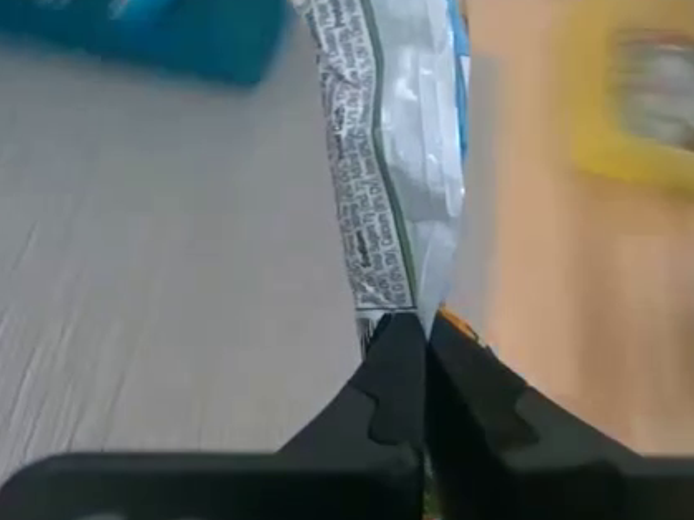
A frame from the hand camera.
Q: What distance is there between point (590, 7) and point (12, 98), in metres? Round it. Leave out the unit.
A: 0.45
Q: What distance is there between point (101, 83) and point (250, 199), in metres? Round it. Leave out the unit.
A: 0.11
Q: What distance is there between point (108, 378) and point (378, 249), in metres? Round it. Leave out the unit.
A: 0.24
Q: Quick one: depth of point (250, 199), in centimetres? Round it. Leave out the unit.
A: 33
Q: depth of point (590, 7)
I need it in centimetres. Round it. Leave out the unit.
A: 45
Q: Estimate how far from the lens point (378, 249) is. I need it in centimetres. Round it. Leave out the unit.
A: 10
